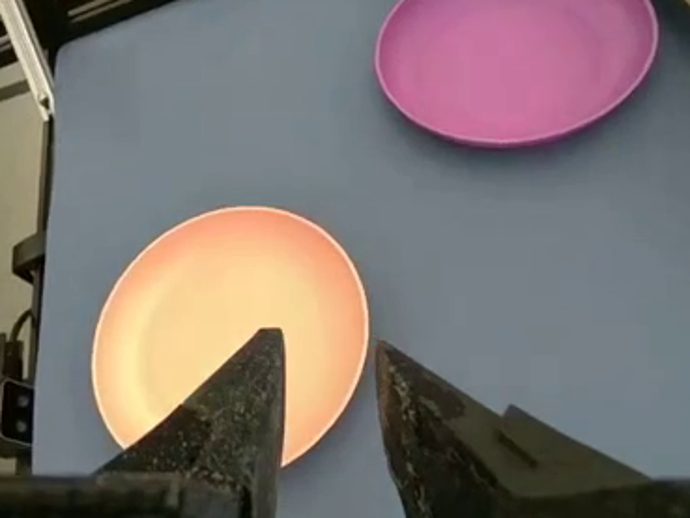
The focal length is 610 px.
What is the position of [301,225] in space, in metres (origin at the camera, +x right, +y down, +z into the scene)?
(-0.031, -0.024, 0.425)

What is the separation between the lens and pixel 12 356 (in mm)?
420

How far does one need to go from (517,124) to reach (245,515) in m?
0.426

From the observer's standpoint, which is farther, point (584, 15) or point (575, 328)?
point (584, 15)

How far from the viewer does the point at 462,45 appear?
49.2 centimetres

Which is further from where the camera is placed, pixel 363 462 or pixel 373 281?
pixel 373 281

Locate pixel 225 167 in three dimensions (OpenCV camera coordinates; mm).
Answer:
(-99, -75, 491)

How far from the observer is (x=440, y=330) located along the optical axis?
1.302ft

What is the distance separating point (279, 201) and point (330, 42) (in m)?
0.165

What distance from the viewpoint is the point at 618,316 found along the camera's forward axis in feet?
1.251

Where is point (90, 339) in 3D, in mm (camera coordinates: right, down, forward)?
(-191, 61, 435)

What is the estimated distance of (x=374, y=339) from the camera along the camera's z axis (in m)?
0.401

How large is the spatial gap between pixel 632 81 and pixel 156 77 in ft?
1.300

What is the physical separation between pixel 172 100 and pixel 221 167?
101mm

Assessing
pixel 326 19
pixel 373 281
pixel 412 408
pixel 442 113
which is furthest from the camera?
pixel 326 19

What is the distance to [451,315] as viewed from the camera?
39.9 centimetres

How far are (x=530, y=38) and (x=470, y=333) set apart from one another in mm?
242

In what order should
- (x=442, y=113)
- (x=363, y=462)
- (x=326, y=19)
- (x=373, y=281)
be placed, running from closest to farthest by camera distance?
(x=363, y=462) → (x=373, y=281) → (x=442, y=113) → (x=326, y=19)

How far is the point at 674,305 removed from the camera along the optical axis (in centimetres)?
37.9

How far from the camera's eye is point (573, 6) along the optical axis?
0.484m

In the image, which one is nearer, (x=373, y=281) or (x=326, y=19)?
(x=373, y=281)

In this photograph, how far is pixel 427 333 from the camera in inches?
15.64

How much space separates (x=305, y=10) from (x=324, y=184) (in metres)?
0.199
